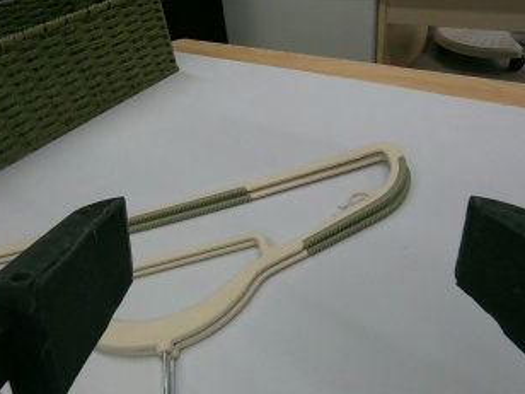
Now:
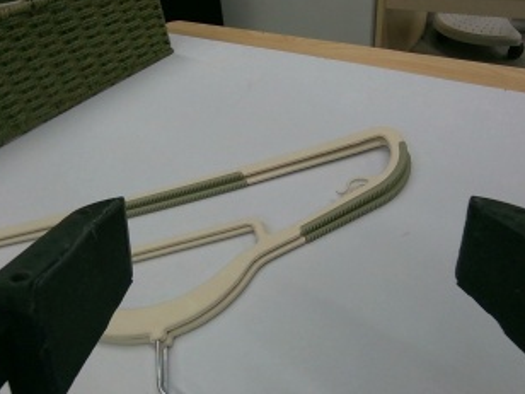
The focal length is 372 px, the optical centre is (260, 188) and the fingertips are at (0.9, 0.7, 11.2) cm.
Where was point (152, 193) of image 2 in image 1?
[157, 209]
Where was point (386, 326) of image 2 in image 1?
[388, 336]
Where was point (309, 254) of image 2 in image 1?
[311, 268]
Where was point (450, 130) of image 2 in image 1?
[449, 145]
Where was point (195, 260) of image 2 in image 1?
[199, 273]
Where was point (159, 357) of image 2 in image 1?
[166, 369]
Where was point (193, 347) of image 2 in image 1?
[199, 358]
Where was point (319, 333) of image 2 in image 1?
[322, 344]
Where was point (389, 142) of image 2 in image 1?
[389, 157]
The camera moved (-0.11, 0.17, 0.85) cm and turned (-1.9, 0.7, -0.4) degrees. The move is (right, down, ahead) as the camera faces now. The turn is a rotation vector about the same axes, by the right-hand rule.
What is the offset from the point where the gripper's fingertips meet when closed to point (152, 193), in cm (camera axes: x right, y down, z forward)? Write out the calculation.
In image 1: (157, 209)
Lens distortion: small
Corrected for the turn = (157, 209) rotated by (1.9, -0.7, 0.4) degrees = (152, 196)
Parallax in y = 196 - 193 = 3 px, too small to triangulate
Estimated depth ≈ 31.3 cm
Right of the camera = (x - centre x) · depth / focal length = (152 - 260) · 31.3 / 372 = -9.1 cm
Down from the camera = (y - centre y) · depth / focal length = (193 - 188) · 31.3 / 372 = 0.4 cm
From the fingertips = (right, down, depth) - fingertips = (-9.1, 0.4, 31.3) - (0.9, 0.7, 11.2) = (-10.0, -0.3, 20.1) cm
Between the fingers? no
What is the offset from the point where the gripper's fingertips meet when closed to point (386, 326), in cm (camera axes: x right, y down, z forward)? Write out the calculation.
In image 1: (388, 336)
Lens distortion: small
Corrected for the turn = (388, 336) rotated by (1.9, -0.7, 0.4) degrees = (380, 322)
Parallax in x = 380 - 386 = -6 px, too small to triangulate
Estimated depth ≈ 20.2 cm
Right of the camera = (x - centre x) · depth / focal length = (386 - 260) · 20.2 / 372 = 6.8 cm
Down from the camera = (y - centre y) · depth / focal length = (326 - 188) · 20.2 / 372 = 7.5 cm
From the fingertips = (right, down, depth) - fingertips = (6.8, 7.5, 20.2) - (0.9, 0.7, 11.2) = (5.9, 6.8, 9.0) cm
Between the fingers? no
